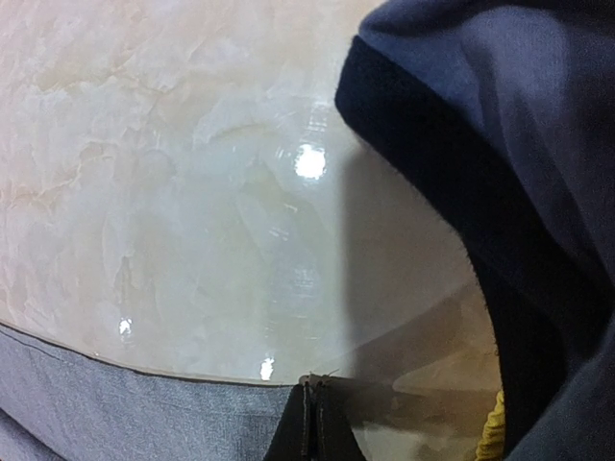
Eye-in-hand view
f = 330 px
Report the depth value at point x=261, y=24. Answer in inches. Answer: It's roughly 3.3 inches from the lens.
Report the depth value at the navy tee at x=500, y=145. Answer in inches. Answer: It's roughly 3.0 inches from the lens.
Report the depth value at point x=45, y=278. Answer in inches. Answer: It's roughly 4.3 inches from the lens.
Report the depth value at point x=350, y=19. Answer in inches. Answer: It's roughly 3.2 inches from the lens.
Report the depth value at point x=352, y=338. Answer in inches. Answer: It's roughly 3.6 inches from the lens.
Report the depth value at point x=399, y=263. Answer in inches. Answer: It's roughly 3.4 inches from the lens.
